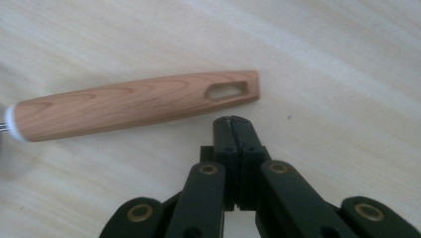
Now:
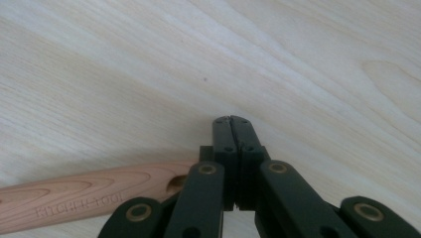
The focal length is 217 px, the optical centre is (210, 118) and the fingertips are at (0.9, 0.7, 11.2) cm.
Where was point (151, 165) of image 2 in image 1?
[190, 75]
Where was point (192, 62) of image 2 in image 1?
out of view
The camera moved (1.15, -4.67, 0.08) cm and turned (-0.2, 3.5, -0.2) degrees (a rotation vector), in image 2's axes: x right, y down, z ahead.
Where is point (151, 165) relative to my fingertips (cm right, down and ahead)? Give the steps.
In image 1: (190, 75)
Lens distortion: small
Corrected for the turn = (190, 75) rotated by (0.2, -3.5, 0.2) degrees = (177, 74)
Parallax in y = 74 - 165 = -91 px
Pixels from centre = 74 - 118 = -44 px
Depth = (focal length * move down - pixels from centre * move ahead) / parallax = (217 * (-4.67) - (-44) * 0.08) / (-91) = (-1013.39 - (-3.52)) / (-91) = -1009.87 / (-91) = 11.1 cm
Right of the camera = (x - centre x) * depth / focal length = (151 - 210) * 11.1 / 217 = -3.0 cm
Down from the camera = (y - centre y) * depth / focal length = (165 - 118) * 11.1 / 217 = 2.4 cm
From the fingertips = (right, down, depth) - fingertips = (-3.0, 2.4, 11.1) - (0.9, 0.7, 11.2) = (-3.9, 1.7, -0.1) cm
Between the fingers? maybe
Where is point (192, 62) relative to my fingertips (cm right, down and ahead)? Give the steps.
In image 1: out of view, so can't triangulate
Estimated depth ~ 12.0 cm
Right of the camera = (x - centre x) * depth / focal length = (192 - 210) * 12.0 / 217 = -1.0 cm
Down from the camera = (y - centre y) * depth / focal length = (62 - 118) * 12.0 / 217 = -3.1 cm
From the fingertips = (right, down, depth) - fingertips = (-1.0, -3.1, 12.0) - (0.9, 0.7, 11.2) = (-1.9, -3.8, 0.8) cm
Between the fingers? no
